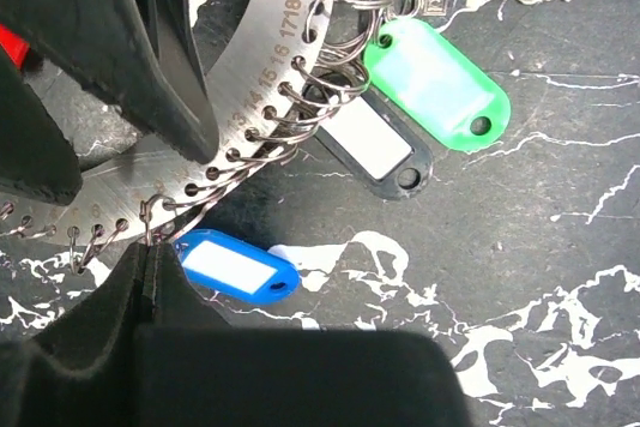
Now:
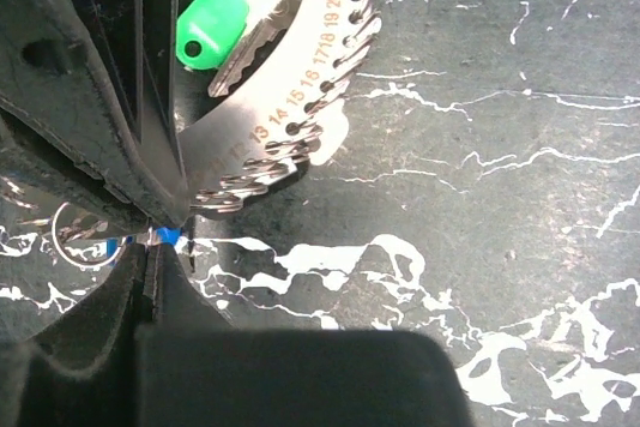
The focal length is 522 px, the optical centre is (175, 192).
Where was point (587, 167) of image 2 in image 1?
[578, 151]
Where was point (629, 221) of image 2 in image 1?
[620, 206]
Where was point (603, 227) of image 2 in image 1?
[593, 213]
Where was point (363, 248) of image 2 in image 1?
[344, 246]
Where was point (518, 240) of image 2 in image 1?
[505, 231]
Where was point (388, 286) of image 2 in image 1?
[371, 284]
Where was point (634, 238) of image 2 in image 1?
[624, 223]
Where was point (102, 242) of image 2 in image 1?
[64, 252]
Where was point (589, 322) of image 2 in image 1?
[576, 310]
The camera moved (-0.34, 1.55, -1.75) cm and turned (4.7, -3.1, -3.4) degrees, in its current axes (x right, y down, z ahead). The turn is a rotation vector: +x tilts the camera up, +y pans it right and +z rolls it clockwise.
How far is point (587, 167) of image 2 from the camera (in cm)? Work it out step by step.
In image 1: (578, 151)
Lens distortion: small
With the camera's turn undone = (578, 151) rotated by (-4.7, 3.1, 3.4) degrees = (625, 219)
Parallax in y = 219 - 167 = 52 px
Pixels from centre = 219 - 192 = 27 px
Depth = (focal length · move down - pixels from centre · move ahead) / parallax = (522 · 1.55 - 27 · (-1.75)) / 52 = (809.1 - (-47.25)) / 52 = 856.35 / 52 = 16.5 cm
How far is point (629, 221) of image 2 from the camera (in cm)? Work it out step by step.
In image 1: (620, 206)
Lens distortion: too large to triangulate
Depth ≈ 16.6 cm
